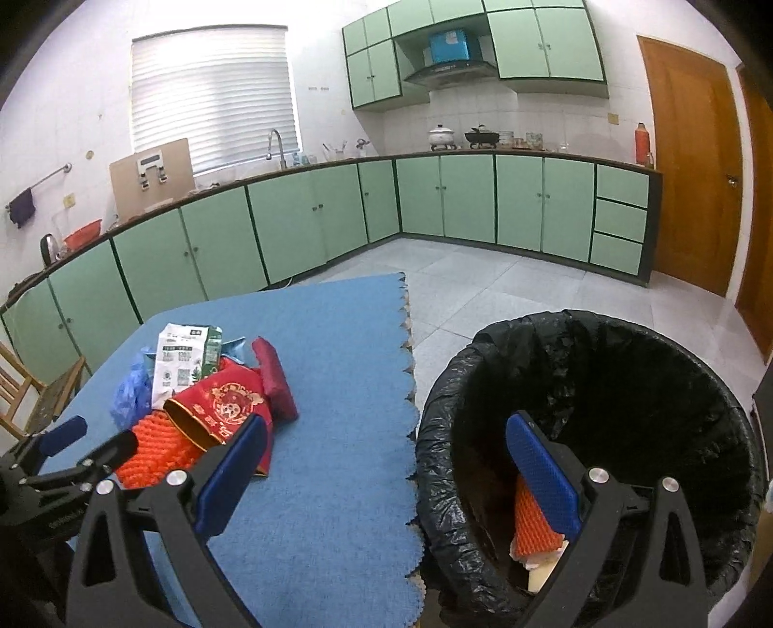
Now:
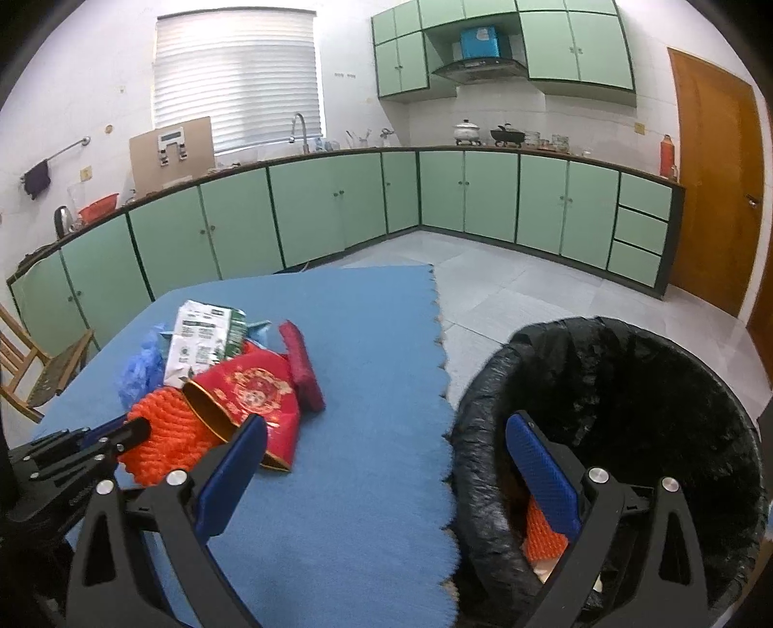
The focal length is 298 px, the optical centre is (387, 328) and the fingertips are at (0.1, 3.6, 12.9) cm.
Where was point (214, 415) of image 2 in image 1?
[193, 428]
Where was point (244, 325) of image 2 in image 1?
[220, 343]
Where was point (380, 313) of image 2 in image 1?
[351, 324]
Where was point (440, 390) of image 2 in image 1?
[406, 393]
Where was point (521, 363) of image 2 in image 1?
[483, 362]
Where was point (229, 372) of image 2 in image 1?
[206, 388]
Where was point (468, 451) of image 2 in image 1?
[427, 449]
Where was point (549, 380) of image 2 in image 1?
[516, 376]
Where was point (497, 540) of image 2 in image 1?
[455, 532]
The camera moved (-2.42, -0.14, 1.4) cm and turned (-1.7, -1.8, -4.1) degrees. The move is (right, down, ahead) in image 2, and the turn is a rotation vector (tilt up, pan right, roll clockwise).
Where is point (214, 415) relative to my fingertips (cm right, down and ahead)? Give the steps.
Match in image 1: (193, 428)
Lens distortion: too large to triangulate
Estimated depth ≈ 17.6 cm
Right of the camera ≈ -12.1 cm
Down from the camera ≈ 6.1 cm
From the fingertips = (right, down, depth) − fingertips = (-12.1, 6.1, 17.6) − (0.1, 3.6, 12.9) = (-12.2, 2.5, 4.7) cm
Between the fingers? no
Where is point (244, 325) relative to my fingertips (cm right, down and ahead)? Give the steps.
Match in image 1: (220, 343)
Lens distortion: too large to triangulate
Estimated depth ≈ 26.4 cm
Right of the camera ≈ -13.8 cm
Down from the camera ≈ -0.3 cm
From the fingertips = (right, down, depth) − fingertips = (-13.8, -0.3, 26.4) − (0.1, 3.6, 12.9) = (-13.9, -3.9, 13.5) cm
Between the fingers? no
